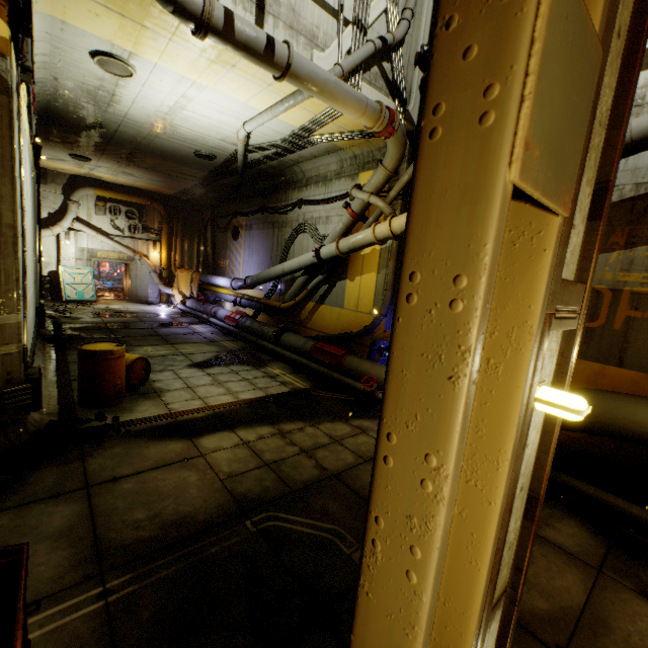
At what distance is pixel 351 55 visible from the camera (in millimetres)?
6934

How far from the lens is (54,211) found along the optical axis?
18078mm

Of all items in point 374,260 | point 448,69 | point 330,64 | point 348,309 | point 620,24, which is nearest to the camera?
point 448,69

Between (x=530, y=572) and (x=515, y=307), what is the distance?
4.17 m

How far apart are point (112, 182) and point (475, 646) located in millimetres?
24368

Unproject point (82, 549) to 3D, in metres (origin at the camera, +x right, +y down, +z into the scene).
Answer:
(-2.50, 2.34, 3.36)

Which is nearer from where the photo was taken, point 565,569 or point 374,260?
point 565,569

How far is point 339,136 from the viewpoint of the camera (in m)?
9.35

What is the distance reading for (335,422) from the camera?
6867mm

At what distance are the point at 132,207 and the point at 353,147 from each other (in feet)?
54.2

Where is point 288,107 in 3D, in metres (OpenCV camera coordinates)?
(-0.86, -5.15, 7.72)

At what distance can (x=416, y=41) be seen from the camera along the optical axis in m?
8.52

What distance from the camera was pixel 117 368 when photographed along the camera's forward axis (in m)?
6.48

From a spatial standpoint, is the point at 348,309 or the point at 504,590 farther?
the point at 348,309

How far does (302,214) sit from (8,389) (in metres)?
10.6

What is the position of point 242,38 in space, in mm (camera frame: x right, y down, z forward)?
(-1328, -4642, 5277)

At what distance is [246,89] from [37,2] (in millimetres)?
3709

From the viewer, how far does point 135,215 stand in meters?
20.1

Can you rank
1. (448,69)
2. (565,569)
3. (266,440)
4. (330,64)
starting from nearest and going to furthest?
(448,69), (565,569), (266,440), (330,64)

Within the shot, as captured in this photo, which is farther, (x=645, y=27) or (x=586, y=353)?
(x=586, y=353)

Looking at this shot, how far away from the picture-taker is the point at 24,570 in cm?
169

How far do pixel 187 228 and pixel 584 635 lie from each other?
2406 centimetres

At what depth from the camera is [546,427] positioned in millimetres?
1603
